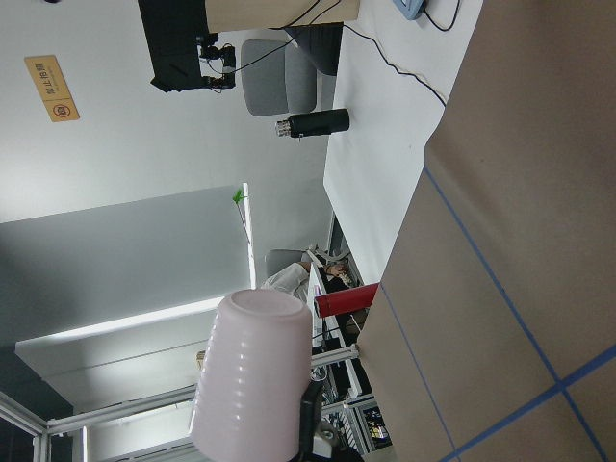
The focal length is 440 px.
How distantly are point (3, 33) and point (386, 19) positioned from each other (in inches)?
81.65

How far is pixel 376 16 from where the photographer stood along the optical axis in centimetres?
107.7

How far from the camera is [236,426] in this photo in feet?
0.861

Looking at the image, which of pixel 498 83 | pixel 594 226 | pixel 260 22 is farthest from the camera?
pixel 260 22

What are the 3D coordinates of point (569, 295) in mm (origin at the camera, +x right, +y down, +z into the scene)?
(301, 76, 515)

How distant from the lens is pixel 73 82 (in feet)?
8.004

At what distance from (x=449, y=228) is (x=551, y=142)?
0.873 feet

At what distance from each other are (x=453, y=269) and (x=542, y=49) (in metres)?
0.378

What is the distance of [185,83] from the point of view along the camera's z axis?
3.911 ft

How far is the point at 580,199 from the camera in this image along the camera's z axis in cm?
47.4

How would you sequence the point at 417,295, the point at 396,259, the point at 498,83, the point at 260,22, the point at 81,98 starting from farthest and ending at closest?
the point at 81,98 > the point at 260,22 > the point at 396,259 > the point at 417,295 > the point at 498,83

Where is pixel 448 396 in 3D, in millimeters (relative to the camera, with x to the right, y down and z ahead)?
(269, 323, 863)

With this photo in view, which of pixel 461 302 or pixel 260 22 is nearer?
pixel 461 302

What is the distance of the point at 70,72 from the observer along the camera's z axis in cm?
239.5

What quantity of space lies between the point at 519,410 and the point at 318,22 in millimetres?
1003

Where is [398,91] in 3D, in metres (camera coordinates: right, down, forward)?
(0.210, -0.322, 1.040)

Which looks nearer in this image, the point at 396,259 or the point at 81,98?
the point at 396,259

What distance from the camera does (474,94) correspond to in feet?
2.005

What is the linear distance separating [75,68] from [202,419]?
2.620 meters

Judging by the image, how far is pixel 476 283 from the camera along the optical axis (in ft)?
2.276

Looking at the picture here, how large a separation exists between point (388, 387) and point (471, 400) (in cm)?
43.6

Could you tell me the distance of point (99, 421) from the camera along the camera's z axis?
48.28 inches

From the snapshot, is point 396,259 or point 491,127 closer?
point 491,127
